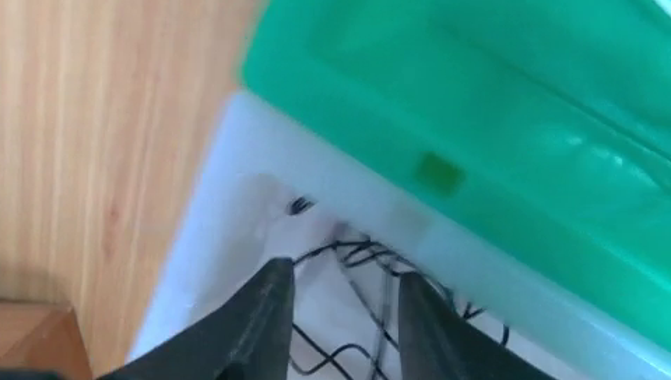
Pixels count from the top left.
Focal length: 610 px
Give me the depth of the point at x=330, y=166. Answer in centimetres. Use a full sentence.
In this image, the depth of the point at x=330, y=166 is roughly 9.4 centimetres.
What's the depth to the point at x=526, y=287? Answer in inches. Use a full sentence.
In camera coordinates, the point at x=526, y=287 has a depth of 3.5 inches.
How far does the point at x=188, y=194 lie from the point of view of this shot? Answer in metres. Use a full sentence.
Seen from the camera, the point at x=188, y=194 lies at a depth of 0.205 metres.
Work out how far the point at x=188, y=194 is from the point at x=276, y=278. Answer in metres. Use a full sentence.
Measured in 3D, the distance from the point at x=188, y=194 to the point at x=276, y=278 is 0.083 metres.
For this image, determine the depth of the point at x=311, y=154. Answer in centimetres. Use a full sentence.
The z-distance from the camera to the point at x=311, y=154 is 9.4 centimetres.
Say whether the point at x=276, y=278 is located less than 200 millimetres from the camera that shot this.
Yes
